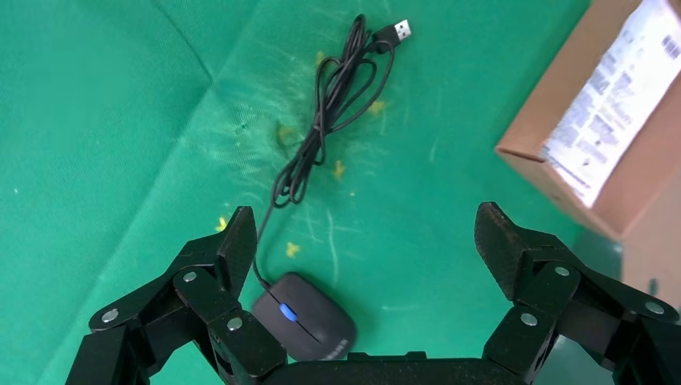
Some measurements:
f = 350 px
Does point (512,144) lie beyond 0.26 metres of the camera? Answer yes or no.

yes

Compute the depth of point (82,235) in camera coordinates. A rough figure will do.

0.25 metres

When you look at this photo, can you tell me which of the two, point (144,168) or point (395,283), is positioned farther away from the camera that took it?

point (395,283)

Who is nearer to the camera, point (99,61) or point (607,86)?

point (99,61)

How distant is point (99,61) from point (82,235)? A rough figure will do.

0.12 metres

